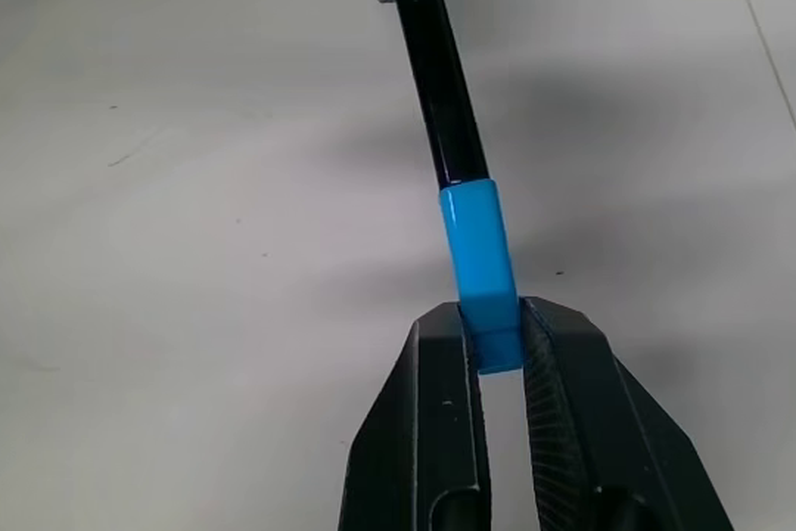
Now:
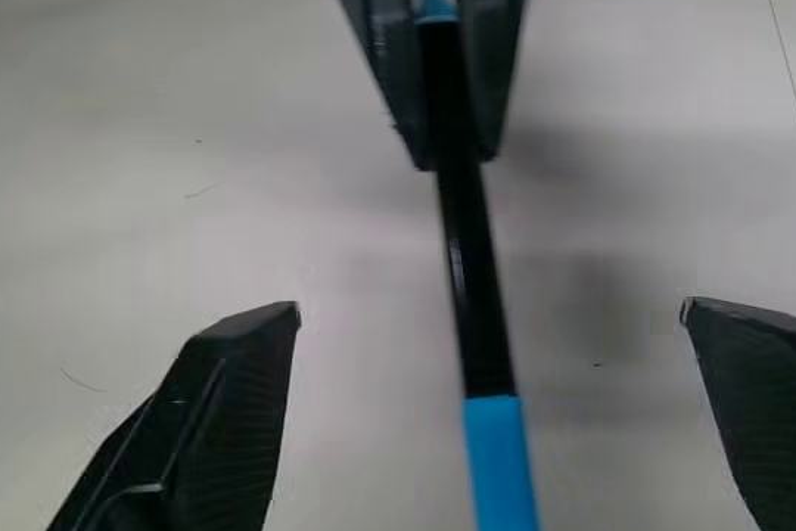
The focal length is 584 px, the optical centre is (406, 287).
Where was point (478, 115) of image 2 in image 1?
moved
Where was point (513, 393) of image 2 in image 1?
moved
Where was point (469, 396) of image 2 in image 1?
moved
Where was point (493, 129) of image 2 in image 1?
moved
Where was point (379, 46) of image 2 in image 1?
moved
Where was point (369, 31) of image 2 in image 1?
moved
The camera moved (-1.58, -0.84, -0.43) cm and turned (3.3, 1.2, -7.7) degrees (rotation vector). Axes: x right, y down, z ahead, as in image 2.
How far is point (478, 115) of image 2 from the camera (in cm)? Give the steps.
In image 1: it moved, so can't triangulate
Estimated depth ≈ 12.5 cm
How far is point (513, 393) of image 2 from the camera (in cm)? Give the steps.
In image 1: it moved, so can't triangulate
Estimated depth ≈ 11.8 cm
